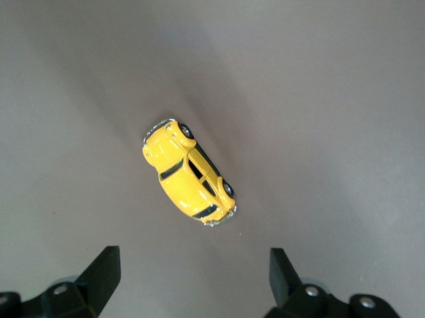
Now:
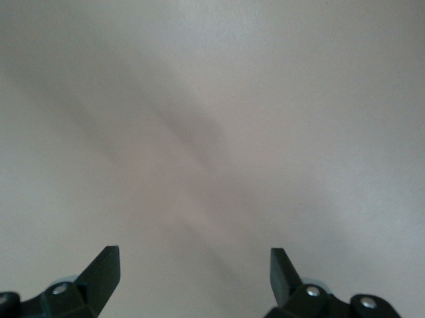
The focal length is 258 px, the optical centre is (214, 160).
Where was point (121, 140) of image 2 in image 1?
[139, 40]
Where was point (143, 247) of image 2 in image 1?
[149, 172]
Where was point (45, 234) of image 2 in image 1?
[44, 142]
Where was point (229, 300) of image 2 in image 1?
[234, 244]
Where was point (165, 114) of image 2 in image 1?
[198, 10]
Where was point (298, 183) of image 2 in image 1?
[344, 121]
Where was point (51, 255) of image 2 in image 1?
[49, 167]
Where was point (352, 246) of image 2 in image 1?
[390, 206]
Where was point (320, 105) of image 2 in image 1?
[400, 20]
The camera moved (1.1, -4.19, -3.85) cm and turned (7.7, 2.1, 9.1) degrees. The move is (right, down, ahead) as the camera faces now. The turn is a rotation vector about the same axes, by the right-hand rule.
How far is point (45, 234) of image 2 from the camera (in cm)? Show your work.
Same point in image 1: (44, 142)
Lens distortion: small
With the camera's turn undone = (44, 142) rotated by (-7.7, -2.1, -9.1) degrees = (31, 205)
Shift in y = 205 - 234 = -29 px
Pixels from centre = 205 - 160 = 45 px
Depth = (focal length * move down - pixels from centre * move ahead) / shift = (258 * (-4.19) - 45 * (-3.85)) / (-29) = (-1081.02 - (-173.25)) / (-29) = -907.77 / (-29) = 31.3 cm
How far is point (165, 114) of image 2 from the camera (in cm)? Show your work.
Same point in image 1: (198, 10)
Lens distortion: small
With the camera's turn undone = (198, 10) rotated by (-7.7, -2.1, -9.1) degrees = (170, 57)
Shift in y = 57 - 114 = -57 px
Pixels from centre = 57 - 160 = -103 px
Depth = (focal length * move down - pixels from centre * move ahead) / shift = (258 * (-4.19) - (-103) * (-3.85)) / (-57) = (-1081.02 - 396.55) / (-57) = -1477.57 / (-57) = 25.9 cm
